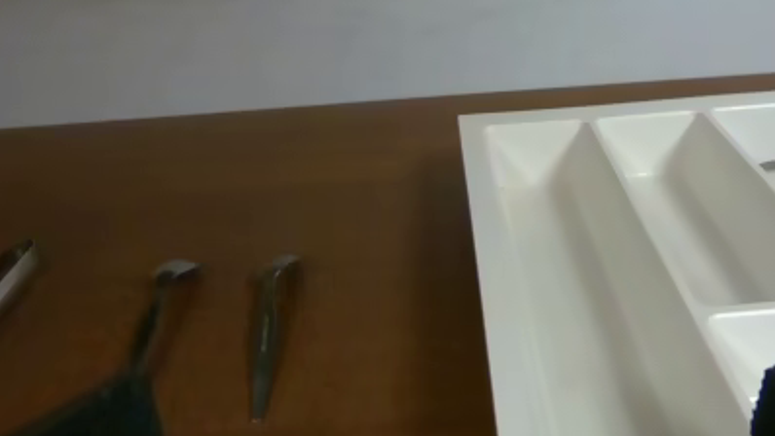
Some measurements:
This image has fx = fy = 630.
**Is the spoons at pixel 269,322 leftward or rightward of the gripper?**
With respect to the fingers, the spoons at pixel 269,322 is located on the left.

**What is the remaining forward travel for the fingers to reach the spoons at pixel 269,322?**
To be level with the spoons at pixel 269,322, the gripper must still advance 211 millimeters.

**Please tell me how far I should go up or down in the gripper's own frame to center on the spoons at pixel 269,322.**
In the gripper frame, the vertical correction needed to align with the spoons at pixel 269,322 is 155 millimeters down.

